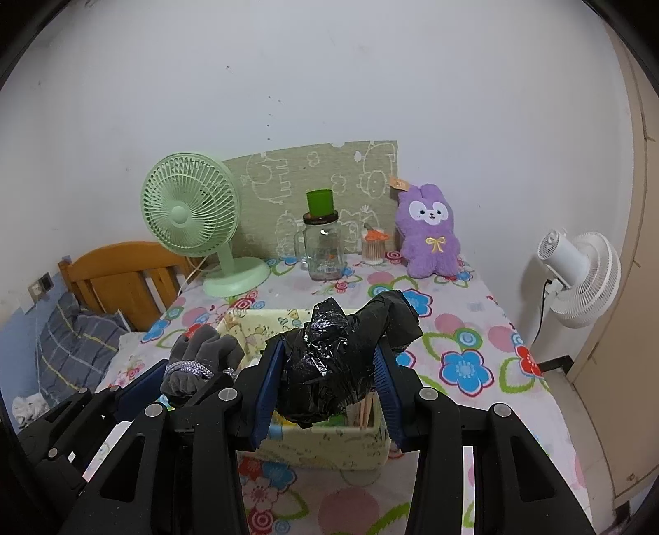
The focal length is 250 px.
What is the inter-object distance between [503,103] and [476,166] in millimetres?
210

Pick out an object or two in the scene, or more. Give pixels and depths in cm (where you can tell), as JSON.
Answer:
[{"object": "crumpled black plastic bag", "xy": [338, 362], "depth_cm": 10.4}, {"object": "white fan", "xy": [577, 280]}]

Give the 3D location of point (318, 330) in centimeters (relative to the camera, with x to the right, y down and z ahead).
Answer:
(-0.4, 2.1, 10.9)

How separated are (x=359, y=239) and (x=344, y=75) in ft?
1.365

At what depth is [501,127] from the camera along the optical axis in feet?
1.455

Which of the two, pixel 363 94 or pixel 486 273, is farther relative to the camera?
pixel 486 273

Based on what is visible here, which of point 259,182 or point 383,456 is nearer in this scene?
point 383,456

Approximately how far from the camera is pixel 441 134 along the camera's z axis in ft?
1.591

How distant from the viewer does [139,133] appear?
493mm

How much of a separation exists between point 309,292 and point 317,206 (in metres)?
0.171

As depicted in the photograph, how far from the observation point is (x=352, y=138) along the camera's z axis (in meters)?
0.515

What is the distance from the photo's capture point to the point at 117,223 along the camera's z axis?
638 mm

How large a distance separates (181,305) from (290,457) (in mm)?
456

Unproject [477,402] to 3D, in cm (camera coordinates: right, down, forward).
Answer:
(18.4, 14.8, 24.7)

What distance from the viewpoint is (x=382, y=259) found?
0.585 m

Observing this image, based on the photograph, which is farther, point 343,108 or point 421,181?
point 421,181

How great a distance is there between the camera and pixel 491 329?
13.76 inches

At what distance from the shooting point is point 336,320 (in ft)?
0.360
